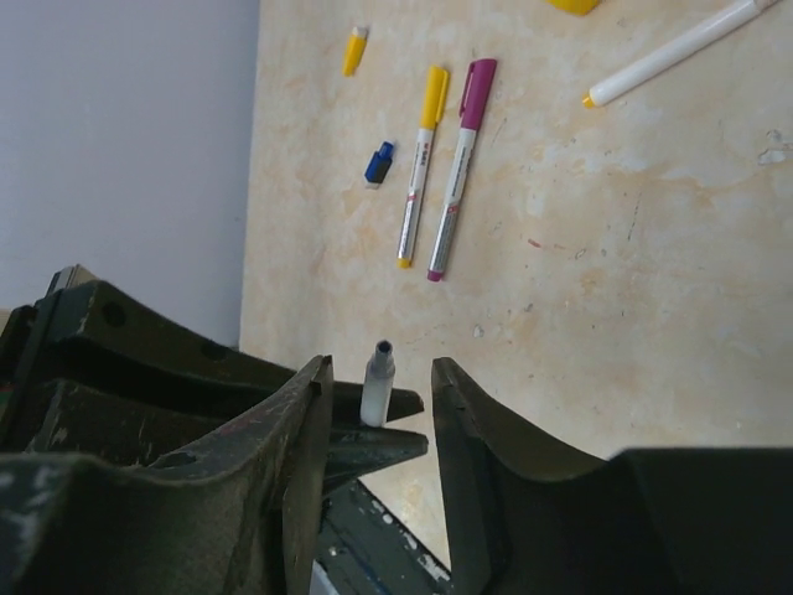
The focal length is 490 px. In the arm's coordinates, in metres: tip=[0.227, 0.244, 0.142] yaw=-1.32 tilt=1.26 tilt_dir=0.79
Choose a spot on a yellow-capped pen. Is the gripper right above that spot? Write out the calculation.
Yellow-capped pen: at (434, 108)
Where the gripper would land: (629, 361)
Error right in the image ≈ -0.124 m
Error up in the image ≈ 0.167 m
Image right, in the arm's axes = (cos(yaw), sin(yaw)) = (cos(-1.32), sin(-1.32)) = (0.248, -0.969)
Image up, in the arm's axes = (-sin(yaw), cos(yaw)) = (0.969, 0.248)
Move = error right · image right + error up · image up = -0.124 · (0.248, -0.969) + 0.167 · (0.969, 0.248) = (0.131, 0.162) m
Goal = tip + move = (0.227, 0.244) + (0.131, 0.162) = (0.358, 0.406) m
Distance to move = √(0.131² + 0.162²) = 0.208 m
Lined up (within 0.02 m)? 0.208 ≥ 0.02, so no
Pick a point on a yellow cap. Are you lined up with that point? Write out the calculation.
Yellow cap: at (436, 77)
Where the gripper would land: (629, 361)
Error right in the image ≈ -0.119 m
Error up in the image ≈ 0.185 m
Image right, in the arm's axes = (cos(yaw), sin(yaw)) = (cos(-1.32), sin(-1.32)) = (0.248, -0.969)
Image up, in the arm's axes = (-sin(yaw), cos(yaw)) = (0.969, 0.248)
Move = error right · image right + error up · image up = -0.119 · (0.248, -0.969) + 0.185 · (0.969, 0.248) = (0.150, 0.161) m
Goal = tip + move = (0.227, 0.244) + (0.150, 0.161) = (0.377, 0.405) m
Distance to move = √(0.150² + 0.161²) = 0.220 m
Lined up (within 0.02 m)? 0.220 ≥ 0.02, so no
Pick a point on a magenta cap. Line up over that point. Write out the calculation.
Magenta cap: at (483, 68)
Where the gripper would land: (629, 361)
Error right in the image ≈ -0.074 m
Error up in the image ≈ 0.170 m
Image right, in the arm's axes = (cos(yaw), sin(yaw)) = (cos(-1.32), sin(-1.32)) = (0.248, -0.969)
Image up, in the arm's axes = (-sin(yaw), cos(yaw)) = (0.969, 0.248)
Move = error right · image right + error up · image up = -0.074 · (0.248, -0.969) + 0.170 · (0.969, 0.248) = (0.146, 0.114) m
Goal = tip + move = (0.227, 0.244) + (0.146, 0.114) = (0.373, 0.358) m
Distance to move = √(0.146² + 0.114²) = 0.185 m
Already lined up (within 0.02 m)? 0.185 ≥ 0.02, so no
